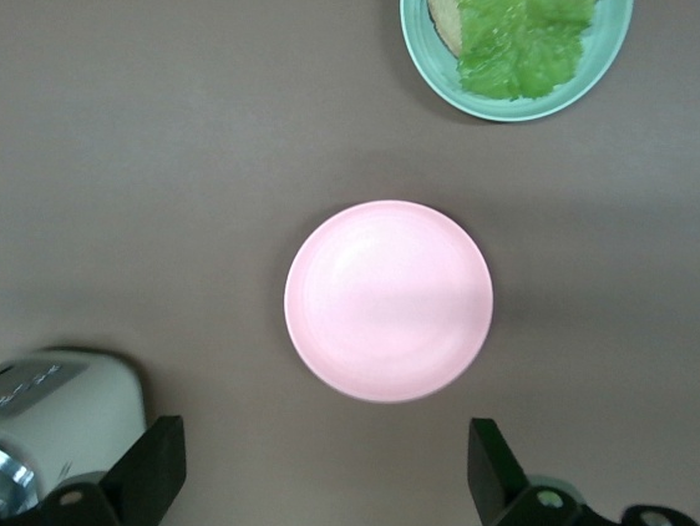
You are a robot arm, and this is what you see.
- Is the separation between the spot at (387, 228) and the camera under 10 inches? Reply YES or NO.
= NO.
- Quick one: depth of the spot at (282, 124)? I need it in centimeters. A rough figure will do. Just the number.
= 46
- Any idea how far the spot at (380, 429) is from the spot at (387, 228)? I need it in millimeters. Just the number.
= 215
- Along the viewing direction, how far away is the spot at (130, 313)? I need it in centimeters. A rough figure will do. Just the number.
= 50
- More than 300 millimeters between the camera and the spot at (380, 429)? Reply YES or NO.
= YES.
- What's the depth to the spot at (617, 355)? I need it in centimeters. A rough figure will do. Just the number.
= 49
